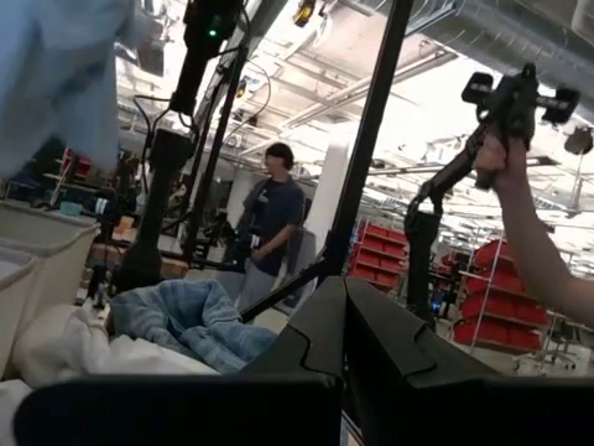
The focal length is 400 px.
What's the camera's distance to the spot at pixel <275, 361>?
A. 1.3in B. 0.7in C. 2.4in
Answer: C.
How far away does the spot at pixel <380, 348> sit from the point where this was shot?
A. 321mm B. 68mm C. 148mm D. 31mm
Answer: B.
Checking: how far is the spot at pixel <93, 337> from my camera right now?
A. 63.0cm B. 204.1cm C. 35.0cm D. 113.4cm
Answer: C.
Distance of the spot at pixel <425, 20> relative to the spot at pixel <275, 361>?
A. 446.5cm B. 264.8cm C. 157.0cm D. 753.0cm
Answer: B.
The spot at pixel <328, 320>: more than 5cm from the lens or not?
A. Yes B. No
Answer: A.
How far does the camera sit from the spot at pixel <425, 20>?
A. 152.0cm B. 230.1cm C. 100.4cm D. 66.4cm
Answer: B.
